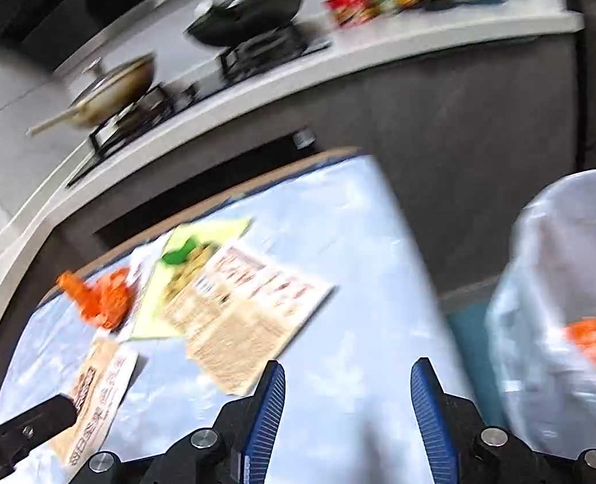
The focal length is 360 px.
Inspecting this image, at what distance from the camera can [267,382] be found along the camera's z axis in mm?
100

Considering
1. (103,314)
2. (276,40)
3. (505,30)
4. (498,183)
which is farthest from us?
(276,40)

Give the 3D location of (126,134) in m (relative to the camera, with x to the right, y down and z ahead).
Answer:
(-0.479, -0.303, 0.880)

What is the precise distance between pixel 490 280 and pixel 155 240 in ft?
3.143

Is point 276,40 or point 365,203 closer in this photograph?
point 365,203

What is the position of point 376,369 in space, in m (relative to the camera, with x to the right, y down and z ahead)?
(0.045, 0.075, 0.198)

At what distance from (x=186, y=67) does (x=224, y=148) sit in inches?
24.77

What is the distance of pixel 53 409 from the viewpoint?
0.462 ft

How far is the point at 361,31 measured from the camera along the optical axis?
2.396 ft

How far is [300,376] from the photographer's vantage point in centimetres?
21.7

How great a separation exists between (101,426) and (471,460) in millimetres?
314

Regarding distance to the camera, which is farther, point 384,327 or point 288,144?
point 288,144

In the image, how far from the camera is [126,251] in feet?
1.592

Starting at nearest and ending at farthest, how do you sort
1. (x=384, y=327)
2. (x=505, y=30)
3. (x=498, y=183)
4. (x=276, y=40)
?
(x=384, y=327) < (x=505, y=30) < (x=498, y=183) < (x=276, y=40)

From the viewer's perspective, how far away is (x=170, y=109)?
825 mm

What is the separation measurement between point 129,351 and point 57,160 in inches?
40.97

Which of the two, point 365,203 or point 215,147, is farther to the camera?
point 215,147

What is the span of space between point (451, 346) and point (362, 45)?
1.955ft

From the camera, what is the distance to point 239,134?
27.21 inches

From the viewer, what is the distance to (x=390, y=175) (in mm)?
757

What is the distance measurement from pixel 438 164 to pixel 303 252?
0.557 m

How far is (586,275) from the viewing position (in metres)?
0.244

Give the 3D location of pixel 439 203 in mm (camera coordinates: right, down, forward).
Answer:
(334, -98, 805)
